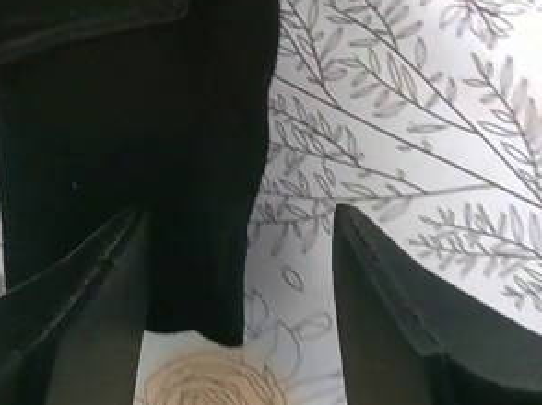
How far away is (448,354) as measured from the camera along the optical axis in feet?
0.253

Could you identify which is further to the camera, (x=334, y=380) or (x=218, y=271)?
(x=334, y=380)

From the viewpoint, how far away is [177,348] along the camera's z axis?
200 millimetres

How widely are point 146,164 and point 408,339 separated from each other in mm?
92

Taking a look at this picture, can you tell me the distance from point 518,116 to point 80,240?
0.353 feet

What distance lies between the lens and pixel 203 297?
0.579 feet

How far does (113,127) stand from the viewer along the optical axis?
15.9 centimetres

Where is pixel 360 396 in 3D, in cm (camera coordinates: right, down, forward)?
(1.4, 3.1, 11.9)

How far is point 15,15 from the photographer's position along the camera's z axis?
0.110 meters

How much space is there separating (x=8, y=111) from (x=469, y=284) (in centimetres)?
12.0

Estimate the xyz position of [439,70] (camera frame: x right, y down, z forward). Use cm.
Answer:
(4.0, -3.1, 17.1)

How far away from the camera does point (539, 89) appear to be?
0.560 ft

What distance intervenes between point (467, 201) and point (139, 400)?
0.104 meters

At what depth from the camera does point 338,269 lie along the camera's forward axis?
0.147 meters

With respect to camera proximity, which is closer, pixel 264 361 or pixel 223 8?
pixel 223 8

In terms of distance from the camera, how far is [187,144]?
161 mm

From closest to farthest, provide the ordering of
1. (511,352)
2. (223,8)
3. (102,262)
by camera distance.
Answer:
(511,352) → (102,262) → (223,8)

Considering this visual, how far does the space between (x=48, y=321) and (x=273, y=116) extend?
0.328 ft

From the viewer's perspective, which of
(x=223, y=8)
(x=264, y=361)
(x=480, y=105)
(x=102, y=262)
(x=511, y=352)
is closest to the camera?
(x=511, y=352)

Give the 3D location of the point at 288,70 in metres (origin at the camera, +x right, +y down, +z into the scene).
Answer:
(0.004, -0.032, 0.173)

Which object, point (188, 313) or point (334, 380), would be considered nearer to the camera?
point (188, 313)

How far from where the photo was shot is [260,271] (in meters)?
0.190
